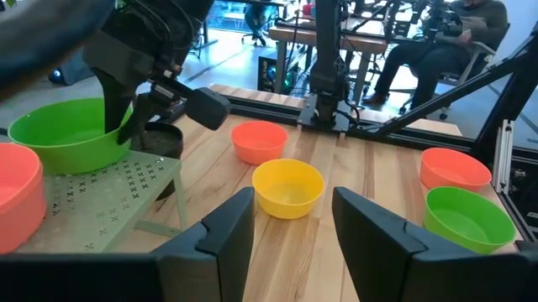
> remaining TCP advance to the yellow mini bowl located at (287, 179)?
362 millimeters along the approach axis.
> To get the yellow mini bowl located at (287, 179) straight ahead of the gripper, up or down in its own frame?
Shift down.
